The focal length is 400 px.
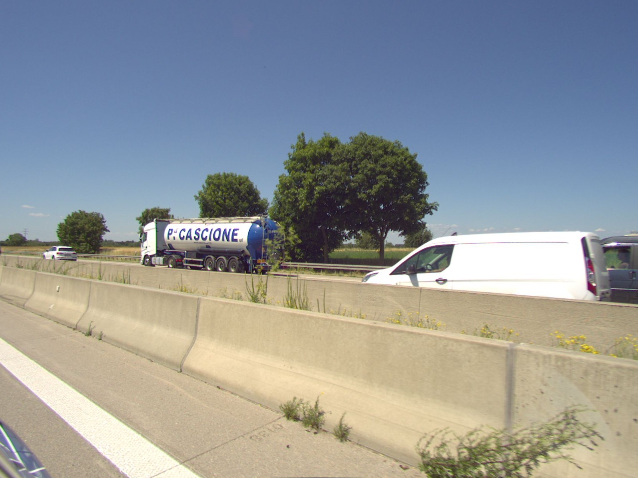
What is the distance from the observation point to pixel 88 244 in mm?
72269

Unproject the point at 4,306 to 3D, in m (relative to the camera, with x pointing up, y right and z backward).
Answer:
(-1.59, -7.61, -9.68)

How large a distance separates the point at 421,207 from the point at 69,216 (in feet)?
236

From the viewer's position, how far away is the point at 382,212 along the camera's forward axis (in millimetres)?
29881

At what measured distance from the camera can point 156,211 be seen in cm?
5330

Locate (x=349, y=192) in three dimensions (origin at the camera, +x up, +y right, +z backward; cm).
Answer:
(337, 224, -2968)

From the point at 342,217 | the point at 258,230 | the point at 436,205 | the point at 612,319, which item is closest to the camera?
the point at 612,319

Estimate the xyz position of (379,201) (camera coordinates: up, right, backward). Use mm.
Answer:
(2964, 4907, -32343)

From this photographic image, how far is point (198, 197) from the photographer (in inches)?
1650

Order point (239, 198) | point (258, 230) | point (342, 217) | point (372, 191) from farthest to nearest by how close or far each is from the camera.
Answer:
point (239, 198), point (342, 217), point (372, 191), point (258, 230)

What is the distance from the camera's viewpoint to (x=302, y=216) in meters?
35.4

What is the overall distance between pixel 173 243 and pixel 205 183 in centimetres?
1226

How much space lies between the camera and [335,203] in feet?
114

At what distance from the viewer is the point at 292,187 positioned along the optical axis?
32.7m

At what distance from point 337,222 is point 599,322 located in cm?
2812

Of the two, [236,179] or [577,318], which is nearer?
[577,318]

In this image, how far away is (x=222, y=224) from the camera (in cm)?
2642

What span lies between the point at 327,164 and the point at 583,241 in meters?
27.8

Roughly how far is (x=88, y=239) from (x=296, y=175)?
5663 centimetres

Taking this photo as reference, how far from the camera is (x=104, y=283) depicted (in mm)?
11413

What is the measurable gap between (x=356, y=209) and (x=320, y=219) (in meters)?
3.35

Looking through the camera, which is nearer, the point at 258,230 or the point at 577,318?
the point at 577,318
